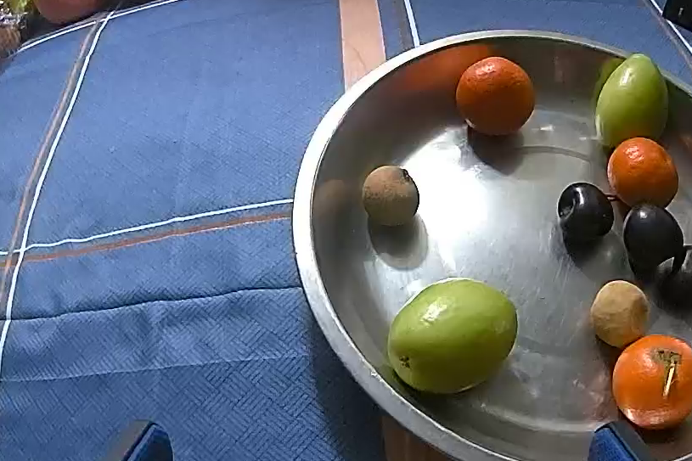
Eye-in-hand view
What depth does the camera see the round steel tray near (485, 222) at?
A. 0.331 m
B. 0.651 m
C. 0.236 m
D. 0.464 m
C. 0.236 m
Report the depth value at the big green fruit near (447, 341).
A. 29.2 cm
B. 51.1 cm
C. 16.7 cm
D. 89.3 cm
C. 16.7 cm
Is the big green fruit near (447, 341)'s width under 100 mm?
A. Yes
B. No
A. Yes
